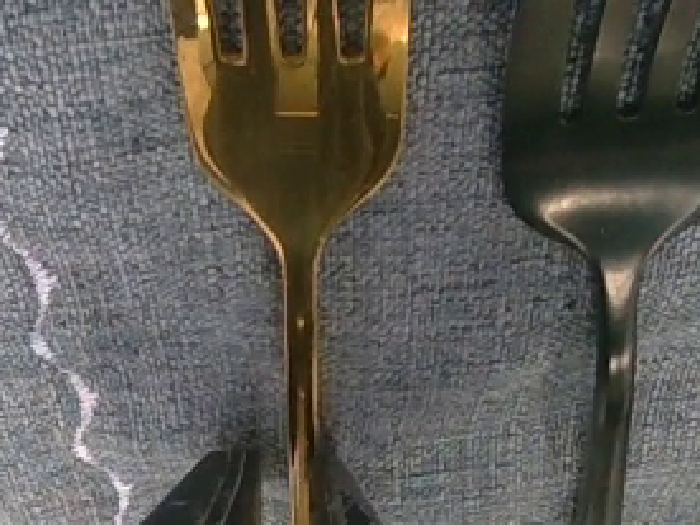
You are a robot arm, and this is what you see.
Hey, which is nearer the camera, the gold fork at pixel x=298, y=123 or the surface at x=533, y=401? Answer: the gold fork at pixel x=298, y=123
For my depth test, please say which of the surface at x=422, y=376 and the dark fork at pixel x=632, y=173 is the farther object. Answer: the surface at x=422, y=376
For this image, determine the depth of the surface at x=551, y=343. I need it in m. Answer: approximately 0.134 m
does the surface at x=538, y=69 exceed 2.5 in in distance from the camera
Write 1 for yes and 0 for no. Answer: 1
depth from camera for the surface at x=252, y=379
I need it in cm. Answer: approximately 13.9 cm
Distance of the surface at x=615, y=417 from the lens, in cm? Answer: approximately 13.6 cm
